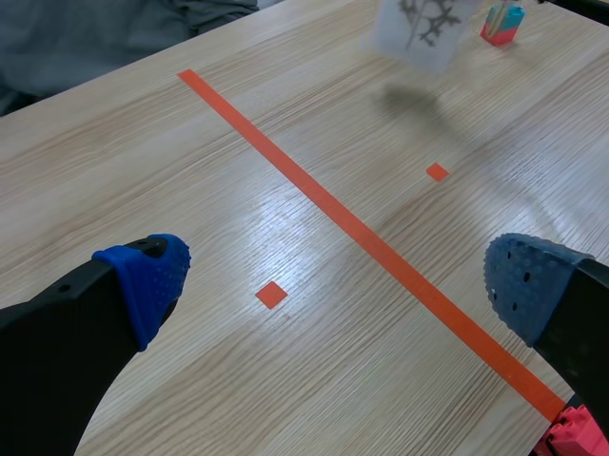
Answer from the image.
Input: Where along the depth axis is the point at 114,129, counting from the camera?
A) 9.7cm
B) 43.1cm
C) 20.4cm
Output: B
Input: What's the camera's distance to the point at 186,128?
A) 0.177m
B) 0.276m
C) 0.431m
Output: C
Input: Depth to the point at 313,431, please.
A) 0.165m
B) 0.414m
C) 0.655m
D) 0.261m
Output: D
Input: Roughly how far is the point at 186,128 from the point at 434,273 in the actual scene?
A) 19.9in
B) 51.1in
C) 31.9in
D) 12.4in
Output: D
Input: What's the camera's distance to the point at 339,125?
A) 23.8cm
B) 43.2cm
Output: B
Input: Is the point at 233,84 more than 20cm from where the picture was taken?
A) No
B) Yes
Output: B
